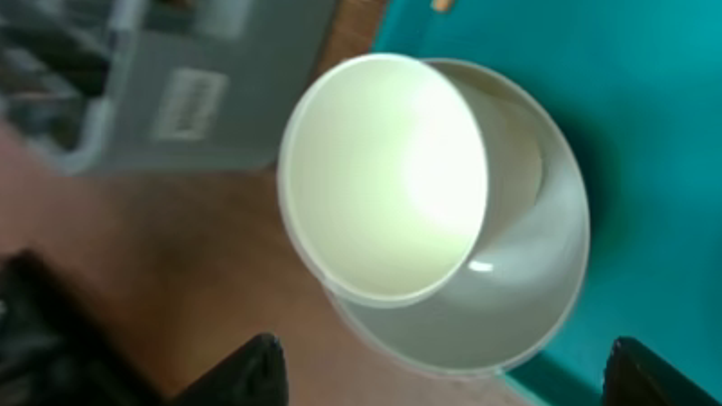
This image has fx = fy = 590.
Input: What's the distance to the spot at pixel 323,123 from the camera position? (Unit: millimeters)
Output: 198
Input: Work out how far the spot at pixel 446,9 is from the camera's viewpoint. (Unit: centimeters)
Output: 25.6
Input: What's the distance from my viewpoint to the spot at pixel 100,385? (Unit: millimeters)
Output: 399
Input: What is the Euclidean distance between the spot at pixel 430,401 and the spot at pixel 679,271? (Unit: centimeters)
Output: 13.8
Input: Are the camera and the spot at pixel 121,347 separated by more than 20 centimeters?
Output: yes
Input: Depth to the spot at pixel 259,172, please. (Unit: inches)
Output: 13.4
